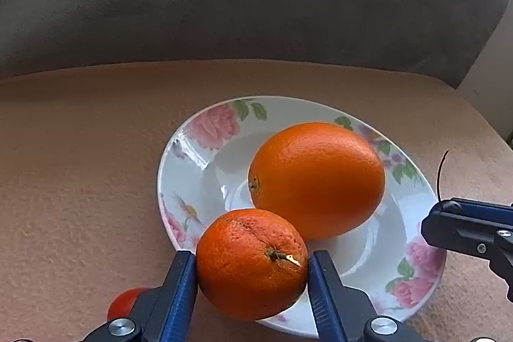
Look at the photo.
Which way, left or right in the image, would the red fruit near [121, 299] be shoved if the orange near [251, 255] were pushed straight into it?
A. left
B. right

A

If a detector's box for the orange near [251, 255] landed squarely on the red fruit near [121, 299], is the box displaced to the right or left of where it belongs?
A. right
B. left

B

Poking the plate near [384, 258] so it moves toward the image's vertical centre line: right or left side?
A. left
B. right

B

